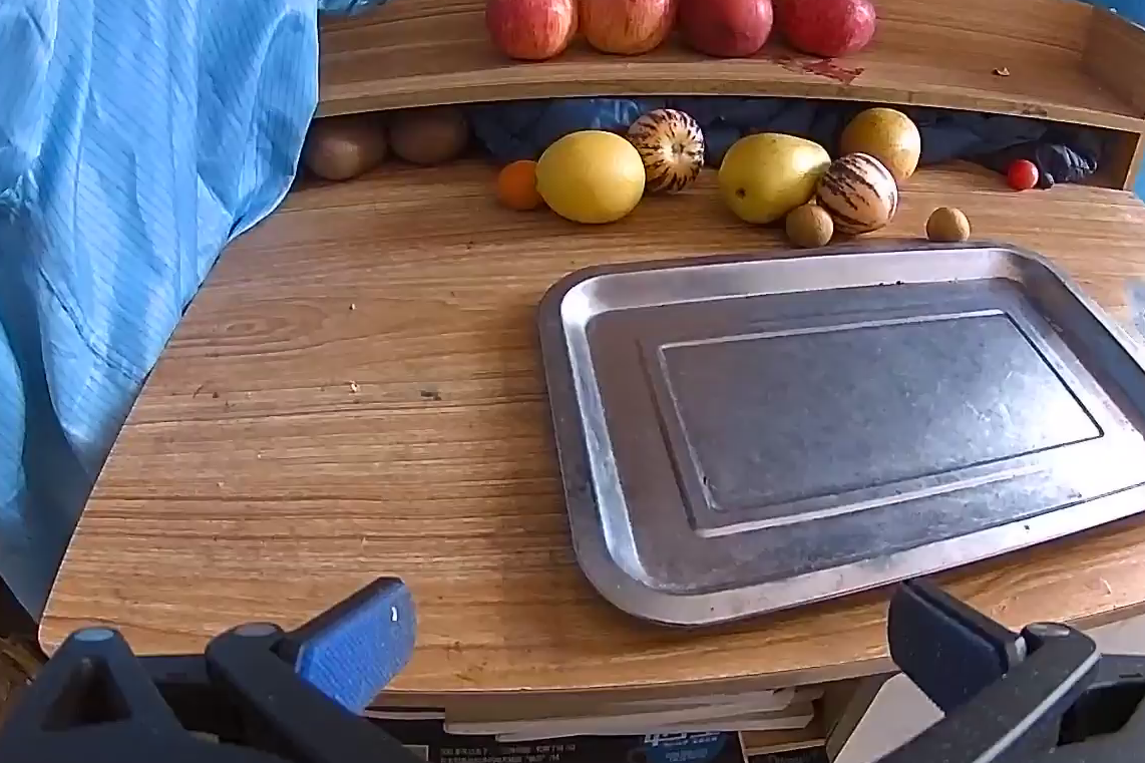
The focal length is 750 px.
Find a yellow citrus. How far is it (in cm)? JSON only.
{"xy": [592, 176], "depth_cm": 40.1}
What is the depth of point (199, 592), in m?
0.237
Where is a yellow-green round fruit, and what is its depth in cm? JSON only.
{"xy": [882, 141], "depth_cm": 44.8}
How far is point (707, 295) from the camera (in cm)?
37.5
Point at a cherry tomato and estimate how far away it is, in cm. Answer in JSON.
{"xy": [1023, 174], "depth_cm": 48.9}
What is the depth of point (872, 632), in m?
0.241
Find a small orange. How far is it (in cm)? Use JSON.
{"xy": [518, 184], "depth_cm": 42.8}
